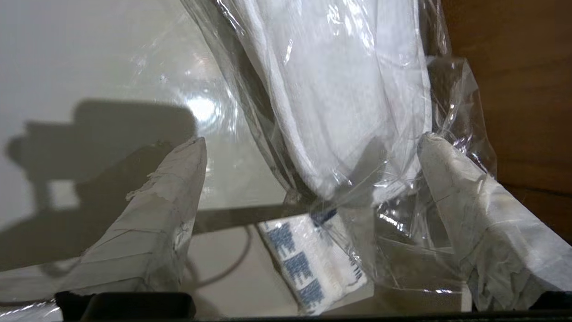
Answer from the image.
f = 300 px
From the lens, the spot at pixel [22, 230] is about 27 cm away.
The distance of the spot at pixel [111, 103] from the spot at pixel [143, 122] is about 3 cm.
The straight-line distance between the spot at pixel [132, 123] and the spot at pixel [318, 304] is 28 cm.
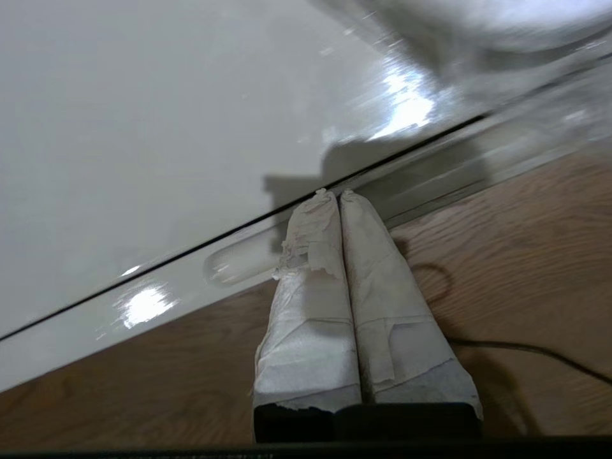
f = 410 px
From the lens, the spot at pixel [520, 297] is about 66 cm away.
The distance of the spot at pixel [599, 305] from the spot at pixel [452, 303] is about 22 cm.
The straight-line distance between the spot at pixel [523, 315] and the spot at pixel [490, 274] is 9 cm.
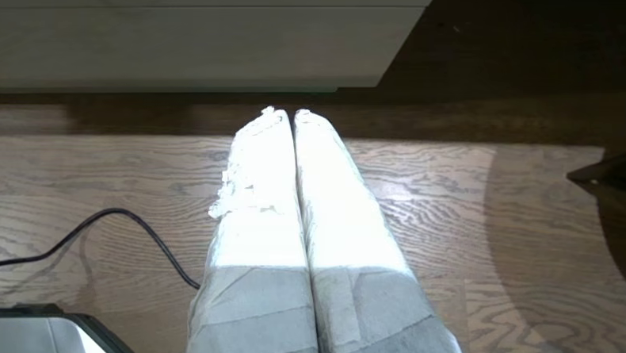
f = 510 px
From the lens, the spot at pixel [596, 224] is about 92 cm away.
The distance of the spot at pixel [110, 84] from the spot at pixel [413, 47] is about 54 cm.
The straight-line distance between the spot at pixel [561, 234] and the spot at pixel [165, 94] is 71 cm.
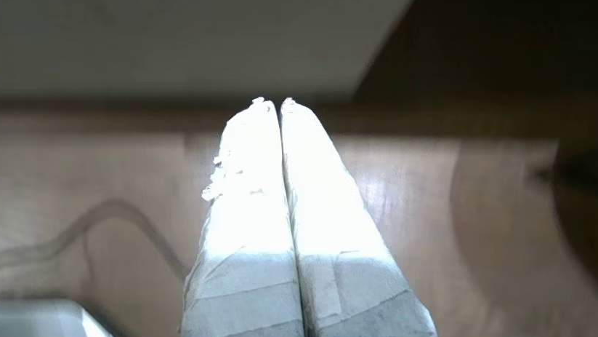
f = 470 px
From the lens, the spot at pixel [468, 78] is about 97 cm away.
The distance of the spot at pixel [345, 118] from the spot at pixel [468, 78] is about 26 cm.
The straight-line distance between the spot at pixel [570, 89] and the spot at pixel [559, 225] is 27 cm.
